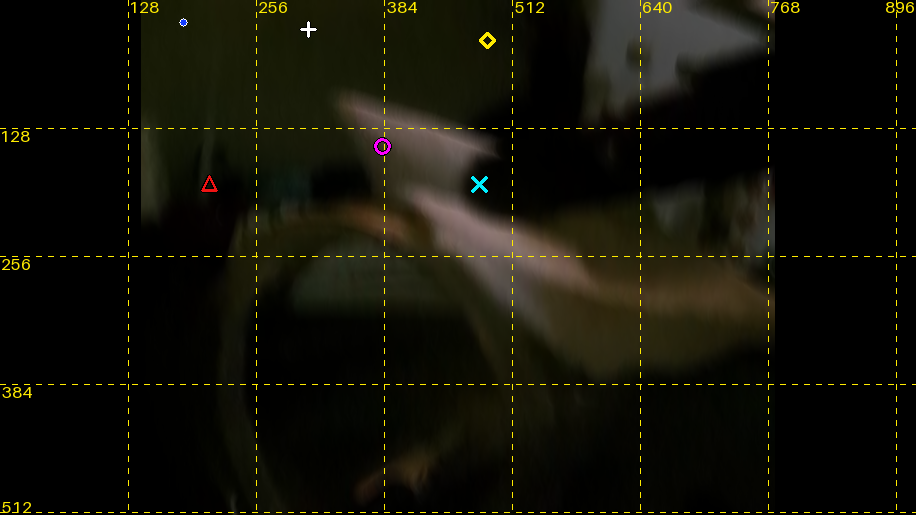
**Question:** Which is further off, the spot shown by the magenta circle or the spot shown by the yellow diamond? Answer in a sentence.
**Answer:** The spot shown by the yellow diamond sits farther back.

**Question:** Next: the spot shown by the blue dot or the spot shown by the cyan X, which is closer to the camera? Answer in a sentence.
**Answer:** The nearer one is the spot shown by the cyan X.

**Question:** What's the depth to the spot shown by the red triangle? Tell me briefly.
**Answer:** About 48.1 cm.

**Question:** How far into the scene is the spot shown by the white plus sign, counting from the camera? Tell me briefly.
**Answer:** 59.1 cm or so.

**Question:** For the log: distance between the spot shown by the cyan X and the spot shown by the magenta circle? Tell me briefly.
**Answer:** Close to 3.4 cm.

